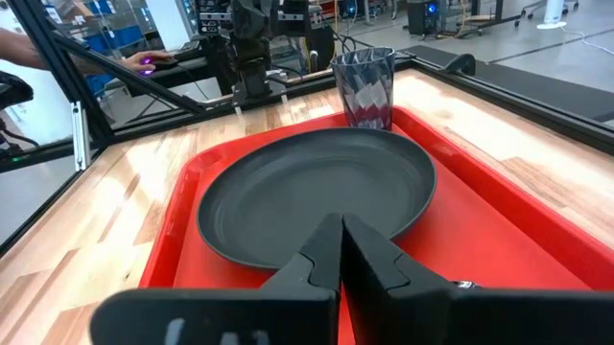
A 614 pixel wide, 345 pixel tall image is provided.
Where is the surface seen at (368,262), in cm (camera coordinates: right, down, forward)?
(1.3, 1.9, 6.9)

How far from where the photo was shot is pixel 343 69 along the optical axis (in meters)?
0.42

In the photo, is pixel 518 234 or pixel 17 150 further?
pixel 17 150

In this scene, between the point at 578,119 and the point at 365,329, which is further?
the point at 578,119

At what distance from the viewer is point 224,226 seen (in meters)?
0.34

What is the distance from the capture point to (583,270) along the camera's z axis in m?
0.22

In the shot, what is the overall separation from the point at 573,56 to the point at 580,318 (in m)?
3.85

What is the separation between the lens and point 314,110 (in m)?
0.62

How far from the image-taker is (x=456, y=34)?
414.3 cm

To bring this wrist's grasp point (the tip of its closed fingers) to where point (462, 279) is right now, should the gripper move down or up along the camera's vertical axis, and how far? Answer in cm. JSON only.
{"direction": "down", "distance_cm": 6.1}

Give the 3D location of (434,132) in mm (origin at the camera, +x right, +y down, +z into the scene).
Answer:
(157, -53, 390)

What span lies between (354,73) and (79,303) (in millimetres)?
402

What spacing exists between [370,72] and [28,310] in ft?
1.51

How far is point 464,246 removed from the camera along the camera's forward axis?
259mm

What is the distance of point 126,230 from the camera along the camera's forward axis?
1.288ft

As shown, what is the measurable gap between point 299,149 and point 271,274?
20.4cm

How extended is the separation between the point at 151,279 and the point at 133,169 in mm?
349

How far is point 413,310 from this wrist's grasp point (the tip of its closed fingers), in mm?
62

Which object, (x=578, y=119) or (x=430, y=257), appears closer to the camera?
(x=430, y=257)

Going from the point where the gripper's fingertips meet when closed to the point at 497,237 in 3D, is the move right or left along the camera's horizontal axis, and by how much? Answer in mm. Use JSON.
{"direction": "right", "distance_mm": 148}

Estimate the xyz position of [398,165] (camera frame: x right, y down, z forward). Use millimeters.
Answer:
(103, -11, 358)

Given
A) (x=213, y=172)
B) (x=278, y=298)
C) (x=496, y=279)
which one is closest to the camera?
(x=278, y=298)

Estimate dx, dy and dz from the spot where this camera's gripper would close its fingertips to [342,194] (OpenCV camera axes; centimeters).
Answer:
(2.7, 0.4, 24.8)

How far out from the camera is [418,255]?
262mm

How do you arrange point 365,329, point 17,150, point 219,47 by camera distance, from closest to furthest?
point 365,329 → point 17,150 → point 219,47

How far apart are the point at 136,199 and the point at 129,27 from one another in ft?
17.05

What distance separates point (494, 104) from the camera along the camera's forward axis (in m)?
0.47
